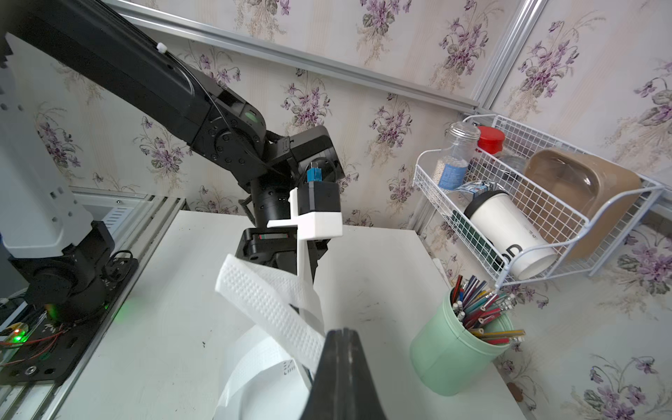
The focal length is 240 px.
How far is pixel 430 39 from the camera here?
545mm

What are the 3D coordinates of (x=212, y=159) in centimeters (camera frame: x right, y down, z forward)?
(-13.5, -4.9, 25.3)

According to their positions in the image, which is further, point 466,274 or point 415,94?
point 466,274

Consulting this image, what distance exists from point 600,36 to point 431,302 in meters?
0.58

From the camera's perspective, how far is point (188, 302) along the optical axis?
43.7cm

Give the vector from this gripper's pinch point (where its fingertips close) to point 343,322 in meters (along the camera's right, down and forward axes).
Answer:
(0.011, 0.165, 0.382)

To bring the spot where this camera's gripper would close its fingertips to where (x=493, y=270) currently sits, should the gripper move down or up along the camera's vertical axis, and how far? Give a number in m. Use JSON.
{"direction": "down", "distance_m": 0.041}

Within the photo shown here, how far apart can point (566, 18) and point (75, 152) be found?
1.10 meters

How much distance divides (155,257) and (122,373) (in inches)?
8.36

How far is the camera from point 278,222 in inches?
9.99

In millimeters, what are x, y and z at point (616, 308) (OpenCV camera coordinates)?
(438, 147, 370)

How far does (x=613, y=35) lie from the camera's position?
40.3cm

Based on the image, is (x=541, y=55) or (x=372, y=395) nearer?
(x=372, y=395)

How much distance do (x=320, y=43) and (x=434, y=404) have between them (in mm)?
687

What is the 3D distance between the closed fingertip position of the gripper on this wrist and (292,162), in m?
0.21

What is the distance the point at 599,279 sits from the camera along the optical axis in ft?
1.29

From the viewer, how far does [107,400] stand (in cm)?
31.3

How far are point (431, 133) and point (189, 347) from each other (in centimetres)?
70.8

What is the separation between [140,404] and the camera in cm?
31.7

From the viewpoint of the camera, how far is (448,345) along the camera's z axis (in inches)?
14.64

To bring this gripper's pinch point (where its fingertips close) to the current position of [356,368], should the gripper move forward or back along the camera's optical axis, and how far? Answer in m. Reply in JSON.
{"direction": "back", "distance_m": 0.022}

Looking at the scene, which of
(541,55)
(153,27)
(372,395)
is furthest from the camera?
(541,55)

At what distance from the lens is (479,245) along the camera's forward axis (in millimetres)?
394

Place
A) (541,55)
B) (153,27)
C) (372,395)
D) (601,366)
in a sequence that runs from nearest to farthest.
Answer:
(372,395)
(601,366)
(153,27)
(541,55)

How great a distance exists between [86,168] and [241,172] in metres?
0.59

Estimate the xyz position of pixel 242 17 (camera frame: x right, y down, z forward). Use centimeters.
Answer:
(-19.1, -35.5, 46.9)

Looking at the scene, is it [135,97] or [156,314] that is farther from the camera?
[156,314]
